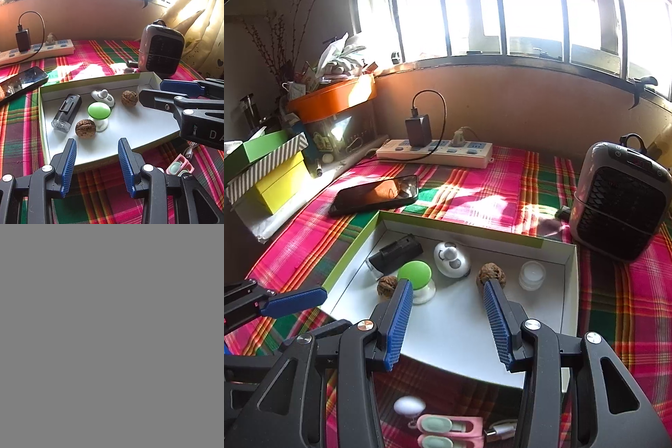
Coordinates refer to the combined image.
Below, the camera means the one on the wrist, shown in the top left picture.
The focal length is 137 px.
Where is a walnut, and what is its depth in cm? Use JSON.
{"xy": [86, 128], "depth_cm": 18.5}
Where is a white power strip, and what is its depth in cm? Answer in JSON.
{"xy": [47, 52], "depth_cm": 35.7}
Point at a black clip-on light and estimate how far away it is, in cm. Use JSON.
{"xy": [67, 113], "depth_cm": 20.1}
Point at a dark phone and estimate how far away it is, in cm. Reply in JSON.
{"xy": [15, 90], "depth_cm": 24.8}
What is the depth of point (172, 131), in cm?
21.5
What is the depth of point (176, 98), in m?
0.097
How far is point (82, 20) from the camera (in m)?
0.451
